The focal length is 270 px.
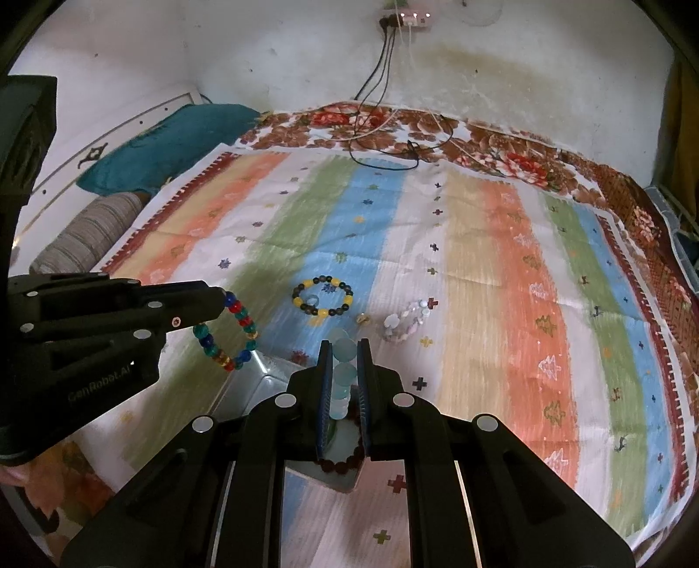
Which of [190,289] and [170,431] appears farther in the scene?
[170,431]

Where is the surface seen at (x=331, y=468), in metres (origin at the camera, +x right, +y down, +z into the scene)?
(-0.017, 0.179, 0.219)

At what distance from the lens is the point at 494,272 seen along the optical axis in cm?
38.6

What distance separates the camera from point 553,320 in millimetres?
323

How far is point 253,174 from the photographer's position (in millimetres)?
635

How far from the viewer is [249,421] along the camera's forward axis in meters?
0.063

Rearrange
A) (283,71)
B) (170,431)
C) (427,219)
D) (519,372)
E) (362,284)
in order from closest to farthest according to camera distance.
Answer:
(170,431) → (519,372) → (362,284) → (427,219) → (283,71)

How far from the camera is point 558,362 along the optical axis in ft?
0.912

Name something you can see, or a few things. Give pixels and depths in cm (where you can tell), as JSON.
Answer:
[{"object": "dark red bead bracelet", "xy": [345, 463]}, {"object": "multicolour glass-bead bracelet", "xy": [227, 337]}, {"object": "shallow open box", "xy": [280, 376], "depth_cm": 27.2}]

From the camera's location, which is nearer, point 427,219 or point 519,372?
point 519,372

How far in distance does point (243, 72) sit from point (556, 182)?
1253 millimetres

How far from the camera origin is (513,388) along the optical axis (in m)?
0.265

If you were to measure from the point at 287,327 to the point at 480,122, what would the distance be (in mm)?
911

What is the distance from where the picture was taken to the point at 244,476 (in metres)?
0.044

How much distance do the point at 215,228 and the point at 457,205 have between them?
1.636 feet

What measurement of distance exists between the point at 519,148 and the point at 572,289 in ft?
1.878

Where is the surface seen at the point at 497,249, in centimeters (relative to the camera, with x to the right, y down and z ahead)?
(26.5, -6.4, 42.4)

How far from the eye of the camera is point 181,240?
46.6cm
